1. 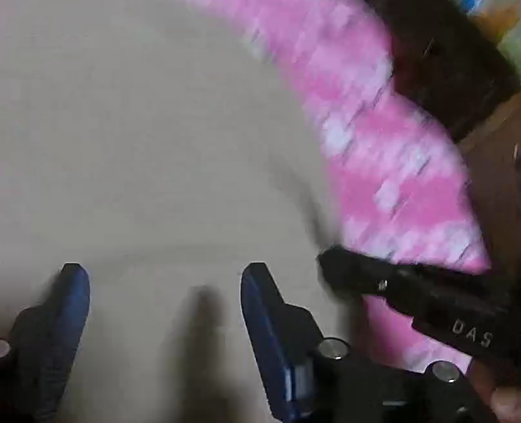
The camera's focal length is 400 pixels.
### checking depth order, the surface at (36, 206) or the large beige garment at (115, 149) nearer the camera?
surface at (36, 206)

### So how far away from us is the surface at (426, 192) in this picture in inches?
20.4

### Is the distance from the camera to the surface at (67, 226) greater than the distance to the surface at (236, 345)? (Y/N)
N

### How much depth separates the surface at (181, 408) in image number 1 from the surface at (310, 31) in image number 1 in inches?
13.8

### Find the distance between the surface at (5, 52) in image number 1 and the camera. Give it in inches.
6.3

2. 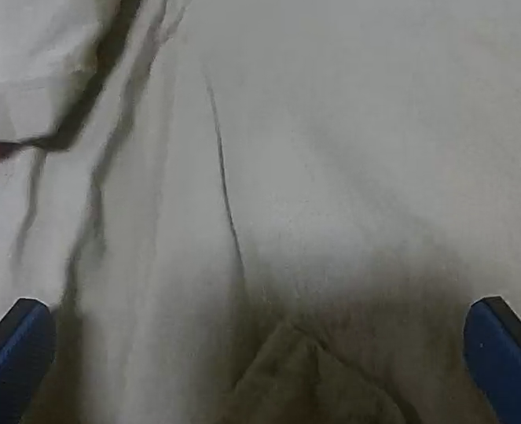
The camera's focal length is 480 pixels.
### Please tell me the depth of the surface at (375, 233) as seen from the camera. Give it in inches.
5.0

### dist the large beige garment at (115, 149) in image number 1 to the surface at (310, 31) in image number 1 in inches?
16.0

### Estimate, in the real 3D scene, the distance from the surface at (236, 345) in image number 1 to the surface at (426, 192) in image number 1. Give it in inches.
16.7

